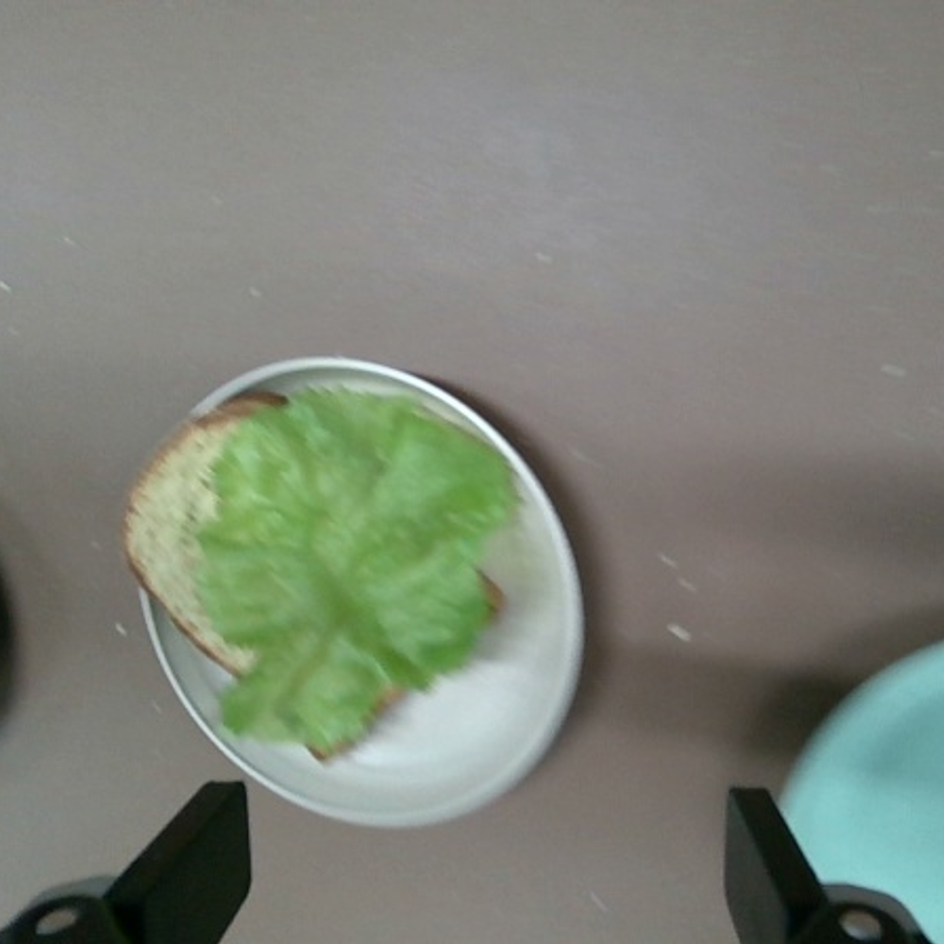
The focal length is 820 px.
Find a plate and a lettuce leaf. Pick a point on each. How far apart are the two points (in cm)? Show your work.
Plate: at (447, 749), depth ≈ 35.6 cm
Lettuce leaf: at (363, 504), depth ≈ 31.0 cm
Difference in the image plane ≈ 11.0 cm
Depth difference = 35.6 - 31.0 = 4.6 cm
Distance = sqrt(difference in the image plane^2 + depth difference^2) = sqrt(11.0^2 + 4.6^2) = 11.9 cm
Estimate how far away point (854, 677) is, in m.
0.312
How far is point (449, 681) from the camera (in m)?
0.354
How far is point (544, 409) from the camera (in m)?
0.325
